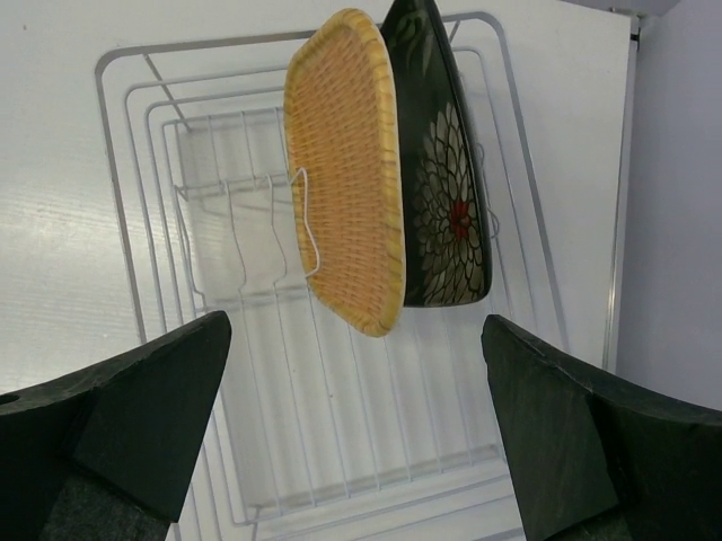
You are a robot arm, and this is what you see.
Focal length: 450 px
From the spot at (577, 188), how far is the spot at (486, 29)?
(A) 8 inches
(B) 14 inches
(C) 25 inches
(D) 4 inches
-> A
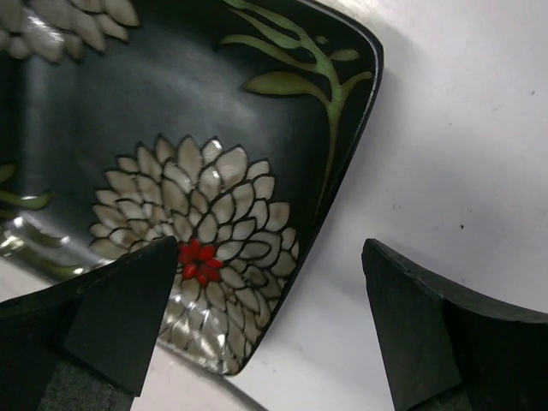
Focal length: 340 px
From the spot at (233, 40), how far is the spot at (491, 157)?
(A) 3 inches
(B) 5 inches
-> B
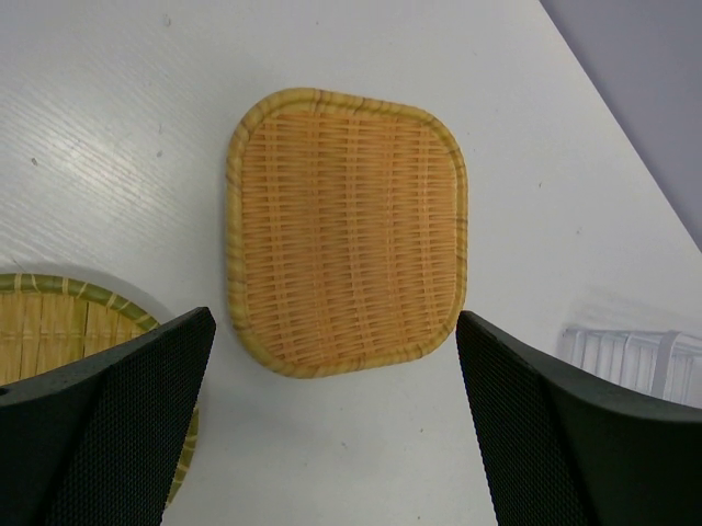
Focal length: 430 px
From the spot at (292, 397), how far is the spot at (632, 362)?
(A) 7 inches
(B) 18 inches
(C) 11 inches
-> B
